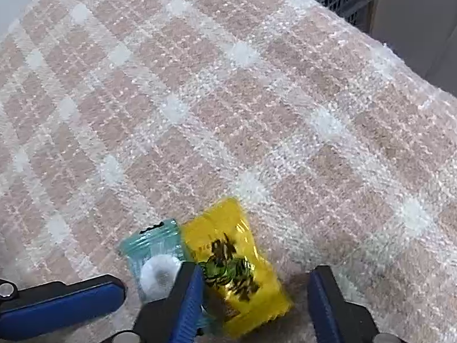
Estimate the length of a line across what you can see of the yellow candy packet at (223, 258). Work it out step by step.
Actual size ≈ 4.6 cm
Endpoints: (200, 214), (259, 325)
Apparent size = √((259 - 200)² + (325 - 214)²) = 126 px
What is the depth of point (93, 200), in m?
0.147
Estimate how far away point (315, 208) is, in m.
0.127
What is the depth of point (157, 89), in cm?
15.3
